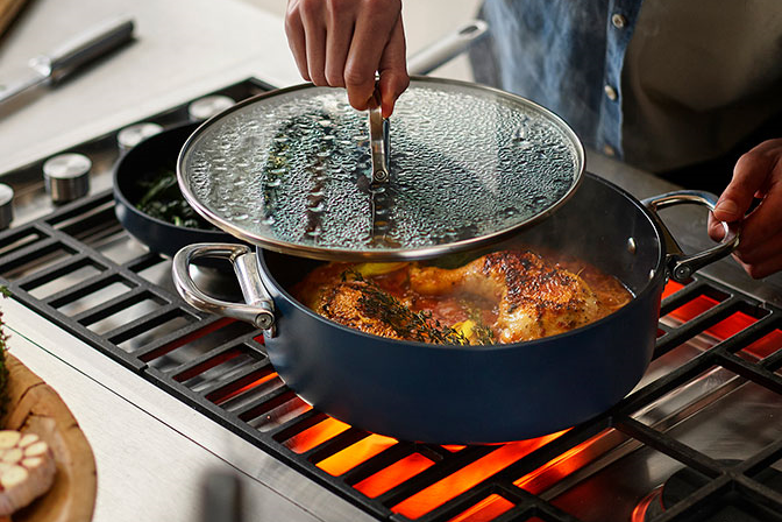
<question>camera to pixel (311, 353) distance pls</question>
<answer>Roughly 1.34 m from the viewpoint.</answer>
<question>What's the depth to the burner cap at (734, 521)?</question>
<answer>1.32 m from the camera.</answer>
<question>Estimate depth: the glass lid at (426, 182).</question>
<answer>The depth is 1.39 m.</answer>
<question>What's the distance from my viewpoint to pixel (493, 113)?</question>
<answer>Approximately 1.48 m.</answer>
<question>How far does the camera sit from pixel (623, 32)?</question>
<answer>Pixel (623, 32) sits about 1.73 m away.</answer>
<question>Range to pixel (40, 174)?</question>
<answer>I'd say 1.72 m.</answer>
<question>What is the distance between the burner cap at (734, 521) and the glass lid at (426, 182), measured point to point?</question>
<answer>0.31 m</answer>
